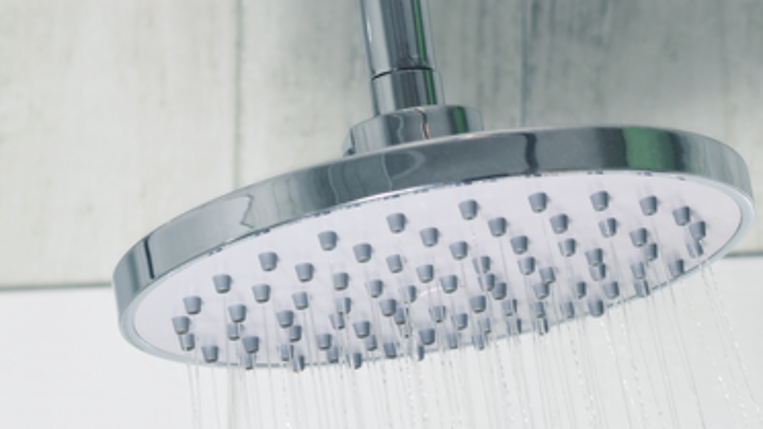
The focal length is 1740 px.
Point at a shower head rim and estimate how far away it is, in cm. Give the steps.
Position in the image: (528, 146)
Edge pixels: (122, 263), (725, 146)
Span in the image = √((725 − 122)² + (263 − 146)²) = 614 px
True span ≈ 18.9 cm
Depth = focal length × true span / span in the image = 1740 × 18.9 / 614 = 53.6 cm
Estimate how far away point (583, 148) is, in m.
0.529
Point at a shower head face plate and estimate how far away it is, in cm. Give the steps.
Position in the image: (435, 265)
Edge pixels: (122, 321), (749, 210)
Span in the image = √((749 − 122)² + (321 − 210)²) = 637 px
True span ≈ 21.2 cm
Depth = focal length × true span / span in the image = 1740 × 21.2 / 637 = 57.9 cm
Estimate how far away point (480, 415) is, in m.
0.788
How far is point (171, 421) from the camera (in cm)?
81.8
